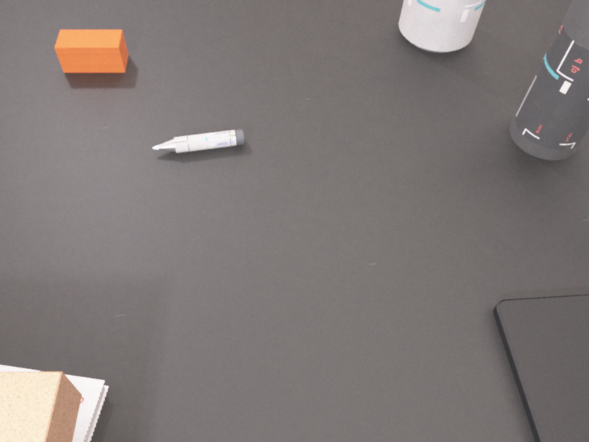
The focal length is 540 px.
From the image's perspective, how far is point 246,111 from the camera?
0.557 meters

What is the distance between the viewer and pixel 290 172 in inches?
20.18

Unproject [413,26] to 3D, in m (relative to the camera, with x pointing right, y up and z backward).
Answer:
(0.133, 0.218, -0.611)

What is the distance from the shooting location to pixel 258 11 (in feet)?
2.158

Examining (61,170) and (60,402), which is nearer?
(60,402)

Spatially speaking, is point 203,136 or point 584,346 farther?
point 203,136

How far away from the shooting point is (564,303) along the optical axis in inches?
16.94

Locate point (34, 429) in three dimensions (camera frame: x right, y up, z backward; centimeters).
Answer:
(-13.7, -11.0, -28.8)

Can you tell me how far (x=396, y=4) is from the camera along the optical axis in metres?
0.679

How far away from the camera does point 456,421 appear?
385mm

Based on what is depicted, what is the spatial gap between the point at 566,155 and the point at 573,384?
240 mm

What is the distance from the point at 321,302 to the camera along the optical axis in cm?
43.5

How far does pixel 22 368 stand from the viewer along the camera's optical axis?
38.0 centimetres

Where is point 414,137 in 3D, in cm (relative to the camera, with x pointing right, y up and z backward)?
(12.0, 8.4, -54.6)

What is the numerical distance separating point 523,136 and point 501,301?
19.0 centimetres

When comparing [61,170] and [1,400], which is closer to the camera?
[1,400]

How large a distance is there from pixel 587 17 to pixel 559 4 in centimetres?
30.9

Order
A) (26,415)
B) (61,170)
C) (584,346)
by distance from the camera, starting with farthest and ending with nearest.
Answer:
(61,170) > (584,346) > (26,415)

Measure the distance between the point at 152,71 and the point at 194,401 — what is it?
362 millimetres

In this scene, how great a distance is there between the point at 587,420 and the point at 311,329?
0.662 feet

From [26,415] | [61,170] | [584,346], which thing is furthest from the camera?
[61,170]

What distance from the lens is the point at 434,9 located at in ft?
1.905

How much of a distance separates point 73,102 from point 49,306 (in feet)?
0.758
